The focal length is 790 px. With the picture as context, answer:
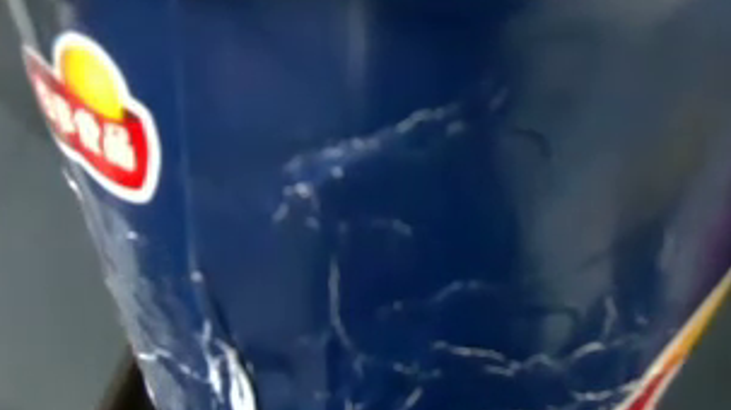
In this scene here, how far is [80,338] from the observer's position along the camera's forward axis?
350 millimetres

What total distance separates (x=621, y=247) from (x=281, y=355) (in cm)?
2.4

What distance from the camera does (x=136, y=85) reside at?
48mm

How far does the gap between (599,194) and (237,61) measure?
0.02 meters

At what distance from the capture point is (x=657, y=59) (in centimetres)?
4.7

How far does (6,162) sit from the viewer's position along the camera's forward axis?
42.5 cm

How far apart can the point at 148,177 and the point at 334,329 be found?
0.02 metres

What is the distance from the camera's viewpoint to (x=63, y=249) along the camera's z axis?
15.13 inches

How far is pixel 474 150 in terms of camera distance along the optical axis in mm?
47

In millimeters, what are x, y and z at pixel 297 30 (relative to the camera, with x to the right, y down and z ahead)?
(-4, -10, 44)

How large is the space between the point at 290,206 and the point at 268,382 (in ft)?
0.05

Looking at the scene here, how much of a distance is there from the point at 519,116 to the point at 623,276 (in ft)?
0.05

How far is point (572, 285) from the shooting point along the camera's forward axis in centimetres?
5.4

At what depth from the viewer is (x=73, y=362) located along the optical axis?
341 millimetres

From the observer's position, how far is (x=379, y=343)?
0.05m

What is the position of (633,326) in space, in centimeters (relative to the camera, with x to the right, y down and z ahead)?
(1.9, 0.9, 5.8)

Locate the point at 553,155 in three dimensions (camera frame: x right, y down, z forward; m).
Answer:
(0.011, -0.003, 0.049)

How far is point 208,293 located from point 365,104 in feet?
0.06
